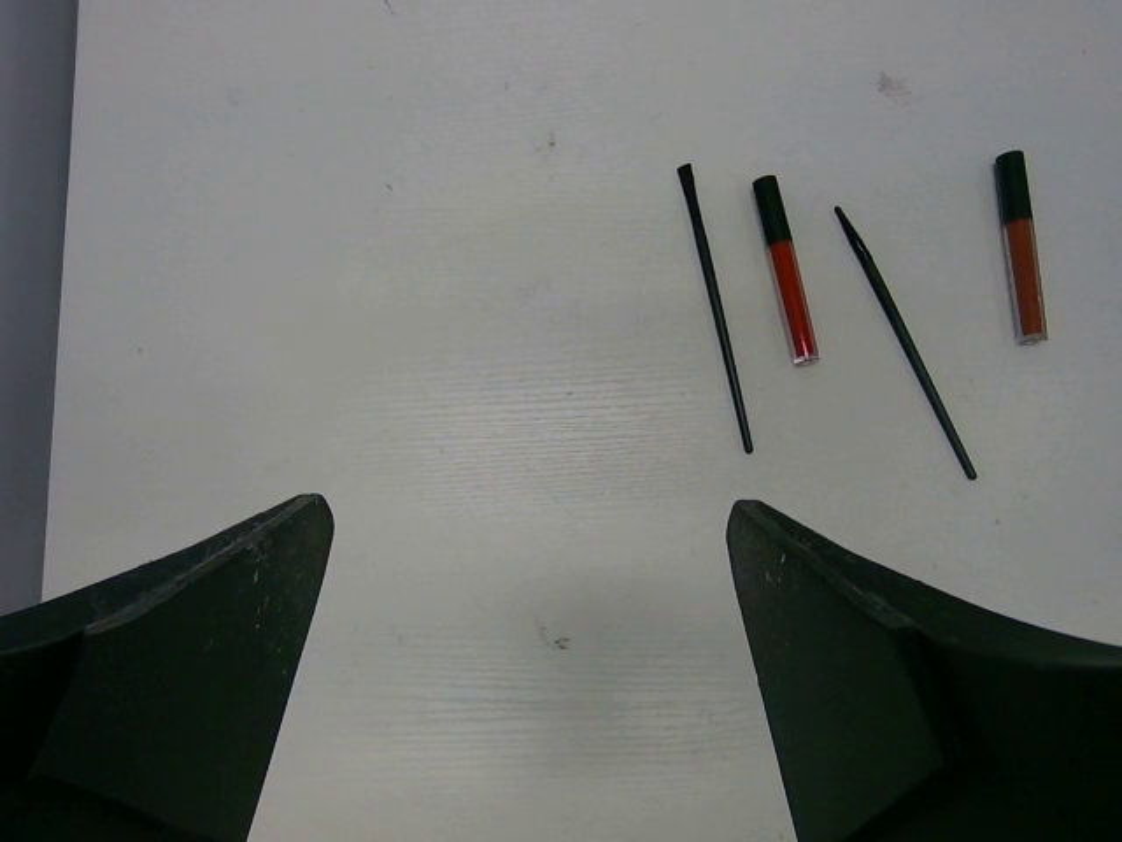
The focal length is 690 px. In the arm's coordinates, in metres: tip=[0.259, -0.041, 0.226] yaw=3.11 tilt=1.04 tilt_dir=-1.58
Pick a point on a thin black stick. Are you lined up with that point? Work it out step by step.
Thin black stick: pixel (873, 276)
Going straight down, the gripper lands at: (558, 527)
Error right in the picture ≈ 0.168 m
Error up in the picture ≈ 0.133 m
Picture right, in the arm's axes = (cos(yaw), sin(yaw)) = (cos(3.11), sin(3.11)) = (-1.000, 0.032)
Picture up, in the arm's axes = (-sin(yaw), cos(yaw)) = (-0.032, -1.000)
Move = error right × picture right + error up × picture up = 0.168 × (-1.000, 0.032) + 0.133 × (-0.032, -1.000) = (-0.172, -0.128) m
Target = tip + move = (0.259, -0.041) + (-0.172, -0.128) = (0.087, -0.169) m
Length of the move = √((-0.172)² + (-0.128)²) = 0.214 m
Lined up (within 0.02 m)? 0.214 ≥ 0.02, so no
